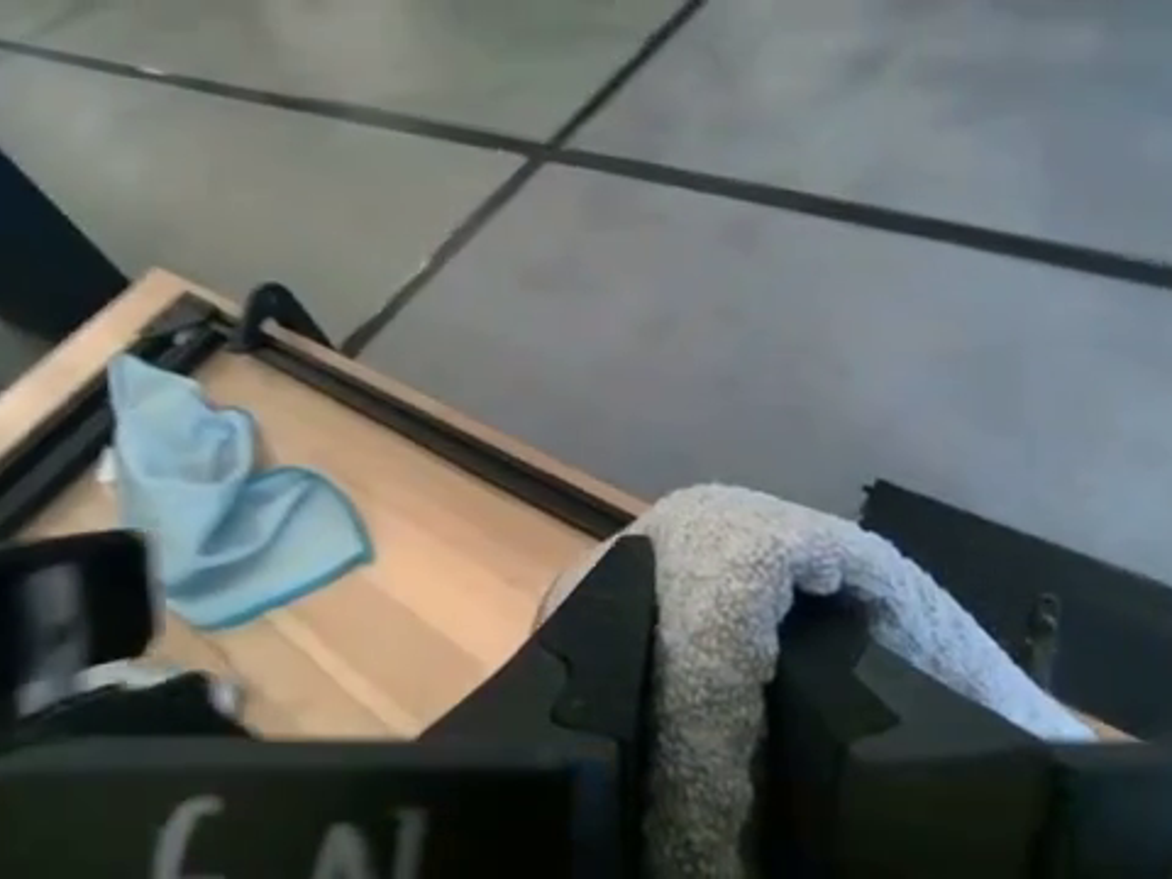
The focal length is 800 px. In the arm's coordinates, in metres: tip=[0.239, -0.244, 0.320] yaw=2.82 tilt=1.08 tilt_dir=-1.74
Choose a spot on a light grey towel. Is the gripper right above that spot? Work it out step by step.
Light grey towel: at (748, 548)
Going straight down, the gripper lands at: (689, 572)
Offset right in the image ≈ 0.010 m
Offset up in the image ≈ -0.010 m, ignoring height (the point only appears above the landing spot because of the viewpoint)
Image right, in the arm's axes = (cos(yaw), sin(yaw)) = (cos(2.82), sin(2.82)) = (-0.949, 0.316)
Image up, in the arm's axes = (-sin(yaw), cos(yaw)) = (-0.316, -0.949)
Move = offset right * image right + offset up * image up = 0.010 * (-0.949, 0.316) + (-0.010) * (-0.316, -0.949) = (-0.006, 0.013) m
New position = tip + move = (0.239, -0.244) + (-0.006, 0.013) = (0.233, -0.231) m
Length of the move = sqrt((-0.006)^2 + 0.013^2) = 0.014 m
Lined up (within 0.02 m)? 0.014 < 0.02, so yes
